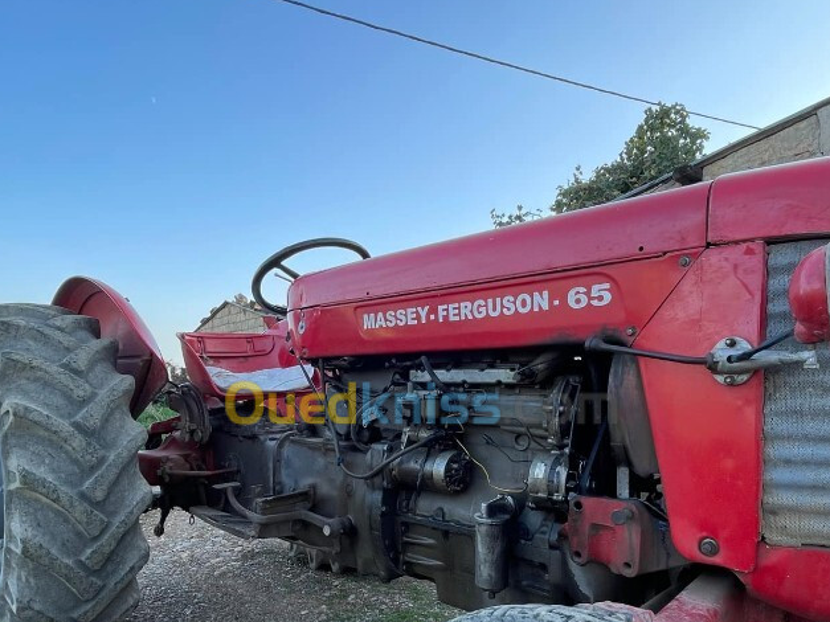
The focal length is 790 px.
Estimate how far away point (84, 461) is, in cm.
217.7
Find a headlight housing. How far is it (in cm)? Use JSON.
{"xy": [825, 297], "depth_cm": 127.2}
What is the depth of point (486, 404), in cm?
198.2
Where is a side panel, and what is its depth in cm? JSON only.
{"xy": [495, 311], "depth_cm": 183.7}
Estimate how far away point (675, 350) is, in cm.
153.5
